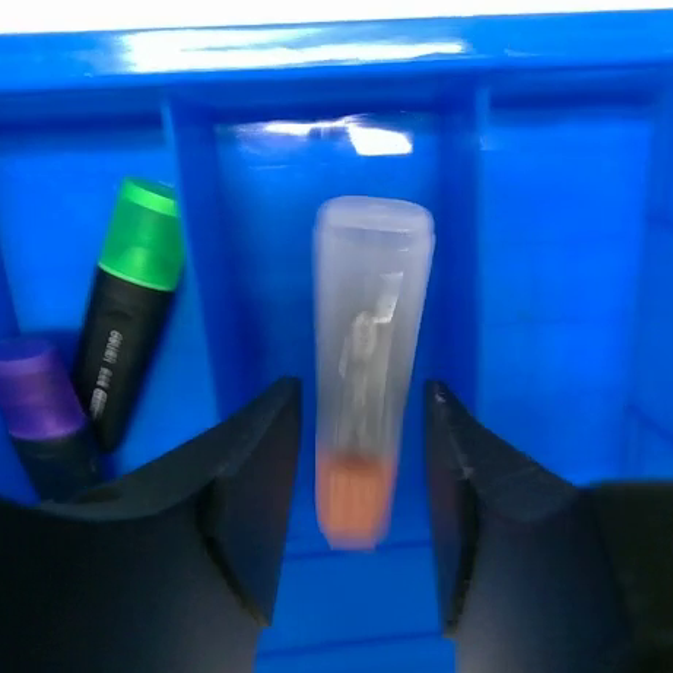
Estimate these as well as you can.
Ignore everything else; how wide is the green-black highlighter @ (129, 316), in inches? roughly 1.1 in
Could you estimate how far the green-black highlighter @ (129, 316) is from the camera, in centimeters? I'd say 20.1 cm.
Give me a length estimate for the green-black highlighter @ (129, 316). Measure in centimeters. It comes to about 9.5 cm.
